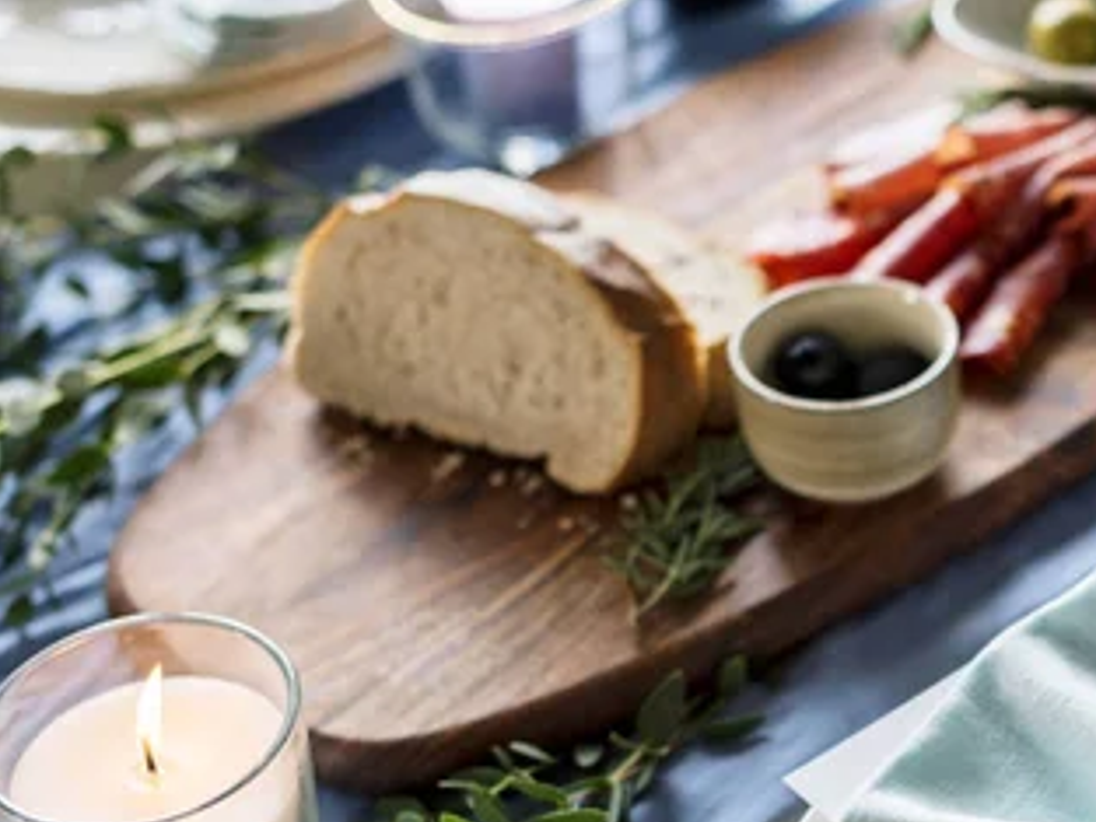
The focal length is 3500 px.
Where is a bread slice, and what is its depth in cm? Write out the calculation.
Location: (495, 330)
Endpoints: (302, 253), (698, 407)
Span in the image = √((698 - 302)² + (407 - 253)²) = 425 px
Real span ≈ 13.3 cm
Distance from the camera = focal length × real span / span in the image = 3500 × 13.3 / 425 = 109.5 cm
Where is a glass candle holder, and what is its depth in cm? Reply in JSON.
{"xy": [166, 820], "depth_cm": 85.3}
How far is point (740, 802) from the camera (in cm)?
96.5
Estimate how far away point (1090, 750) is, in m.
0.857
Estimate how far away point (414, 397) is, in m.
1.129
